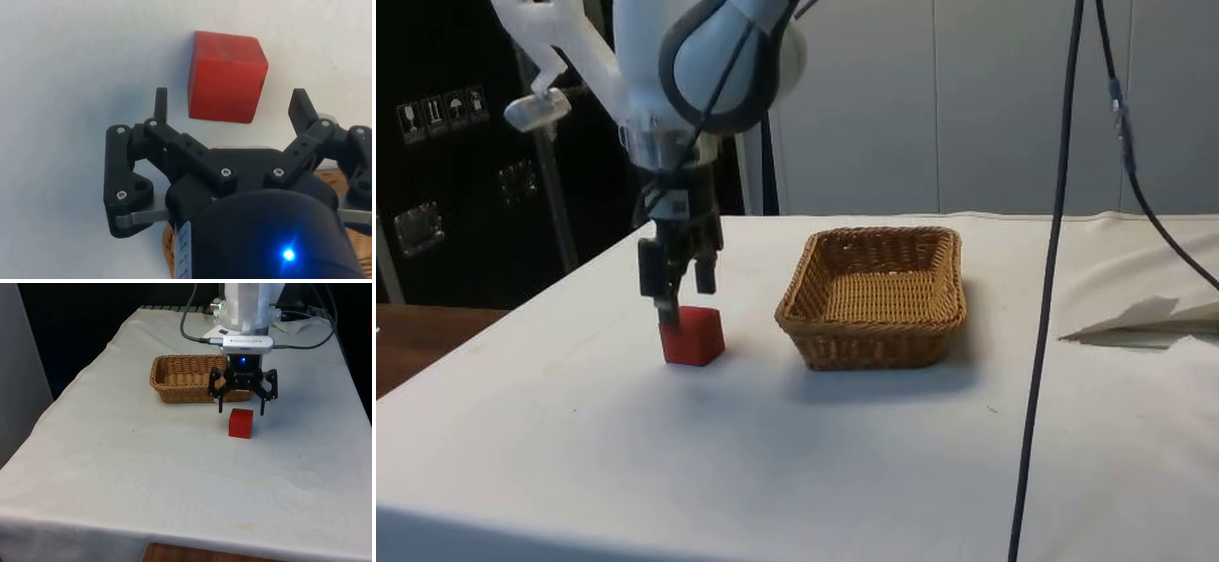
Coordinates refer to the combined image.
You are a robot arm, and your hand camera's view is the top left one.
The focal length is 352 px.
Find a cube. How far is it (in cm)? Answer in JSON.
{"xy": [227, 77], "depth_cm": 23.7}
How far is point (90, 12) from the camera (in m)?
0.260
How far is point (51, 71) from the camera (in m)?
0.288
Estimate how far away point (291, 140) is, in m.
0.333
